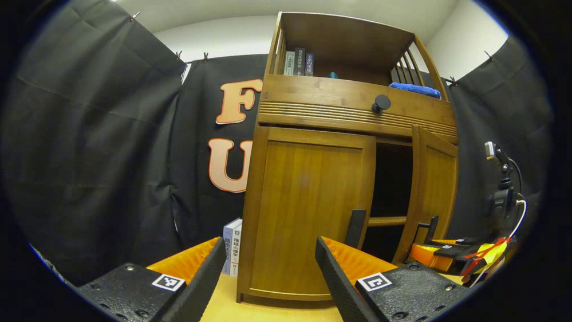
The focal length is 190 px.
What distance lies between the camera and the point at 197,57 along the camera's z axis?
1064 millimetres

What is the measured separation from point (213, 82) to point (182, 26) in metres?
1.876

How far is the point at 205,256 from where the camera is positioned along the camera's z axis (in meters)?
0.107

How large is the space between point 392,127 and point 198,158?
0.951m

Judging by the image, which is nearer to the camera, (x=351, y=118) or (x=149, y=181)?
(x=351, y=118)

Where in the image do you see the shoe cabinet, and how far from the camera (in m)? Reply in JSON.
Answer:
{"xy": [308, 107], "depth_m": 0.394}

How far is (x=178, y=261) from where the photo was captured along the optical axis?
0.292 feet

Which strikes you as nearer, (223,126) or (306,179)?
(306,179)

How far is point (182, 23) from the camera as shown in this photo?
5.390 feet

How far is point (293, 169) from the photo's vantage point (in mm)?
381

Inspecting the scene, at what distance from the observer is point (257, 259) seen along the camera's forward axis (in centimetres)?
36.9

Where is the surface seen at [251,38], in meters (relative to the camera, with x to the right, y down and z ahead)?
(-0.326, -1.419, 1.456)

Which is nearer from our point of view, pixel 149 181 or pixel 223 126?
pixel 149 181

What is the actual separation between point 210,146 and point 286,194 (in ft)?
2.382

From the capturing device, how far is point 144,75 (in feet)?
2.140

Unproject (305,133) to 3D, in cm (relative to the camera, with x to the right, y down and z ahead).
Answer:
(4.2, -6.5, 38.2)

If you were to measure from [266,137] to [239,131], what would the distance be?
59.8 centimetres

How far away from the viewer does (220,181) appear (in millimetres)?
930
